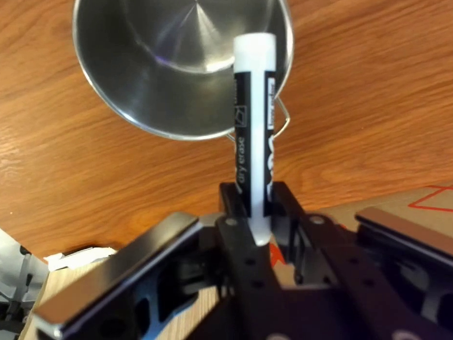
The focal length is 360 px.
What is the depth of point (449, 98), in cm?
22.8
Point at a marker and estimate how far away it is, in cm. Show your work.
Pixel: (256, 121)
Edge pixels: (236, 139), (273, 139)
Size in the image = 273 − 236 = 37 px
Actual size ≈ 1.6 cm
Distance from the camera = focal length × actual size ÷ size in the image = 360 × 1.6 ÷ 37 = 15.6 cm
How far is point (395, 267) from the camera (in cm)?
11.1
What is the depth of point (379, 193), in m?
0.290
